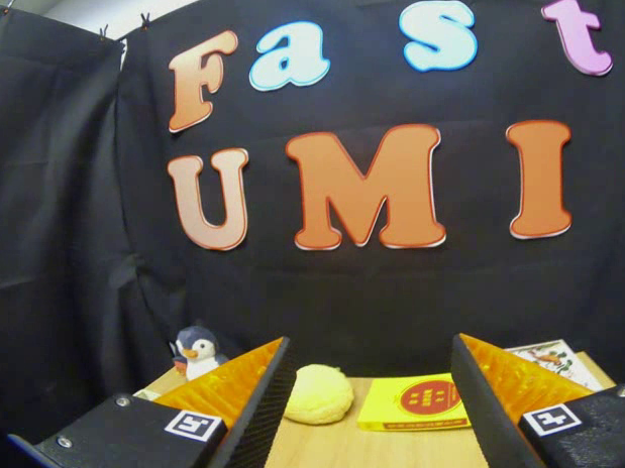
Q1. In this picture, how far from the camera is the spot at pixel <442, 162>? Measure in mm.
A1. 694

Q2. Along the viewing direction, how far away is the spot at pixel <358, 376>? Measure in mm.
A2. 859

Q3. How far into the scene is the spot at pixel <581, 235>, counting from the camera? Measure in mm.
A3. 591

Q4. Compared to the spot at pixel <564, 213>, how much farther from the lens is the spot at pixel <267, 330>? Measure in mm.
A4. 361

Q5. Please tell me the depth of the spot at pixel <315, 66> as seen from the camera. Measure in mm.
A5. 785

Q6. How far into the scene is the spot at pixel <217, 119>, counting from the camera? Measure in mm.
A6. 934

